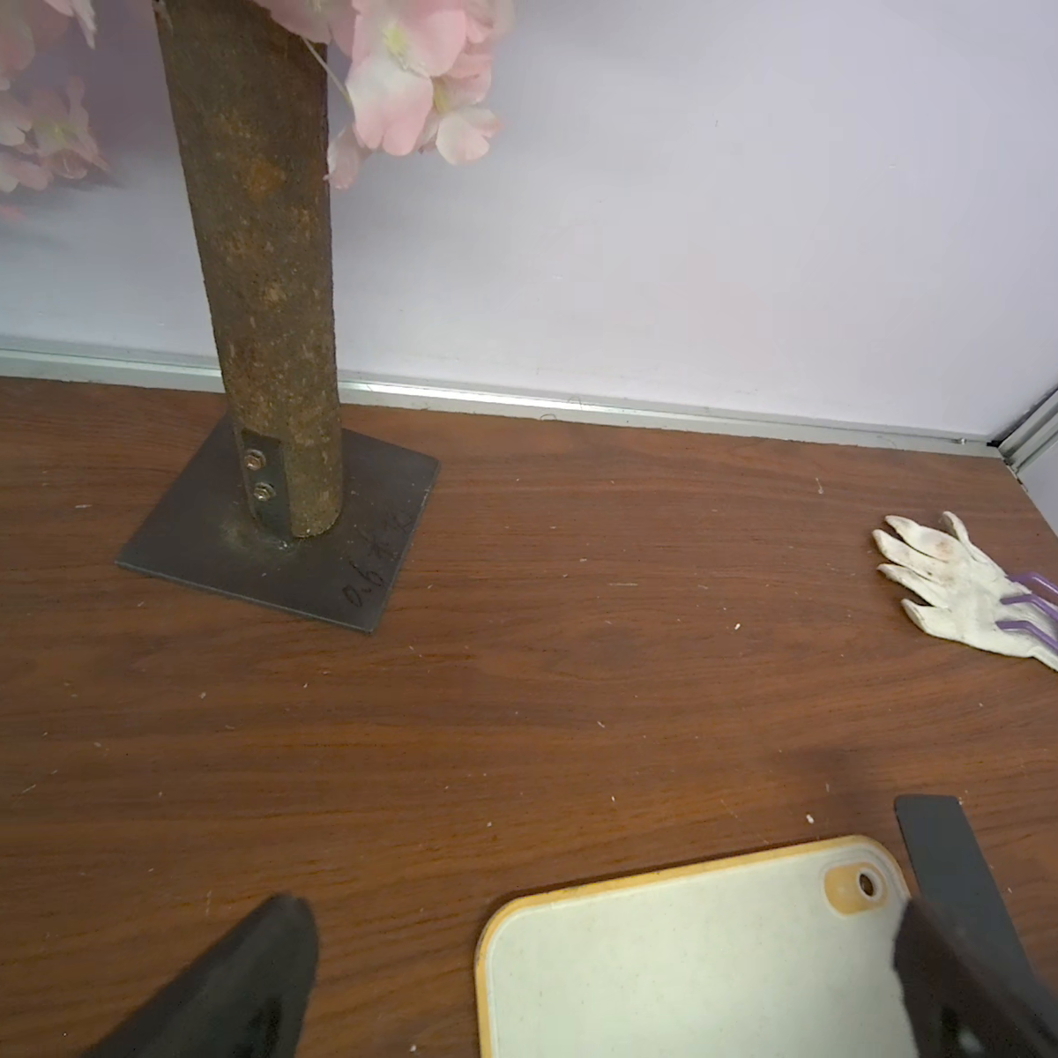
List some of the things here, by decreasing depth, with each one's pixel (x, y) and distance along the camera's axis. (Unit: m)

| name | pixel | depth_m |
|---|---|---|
| white cutting board | [788, 952] | 0.314 |
| artificial pink blossom tree | [418, 78] | 0.156 |

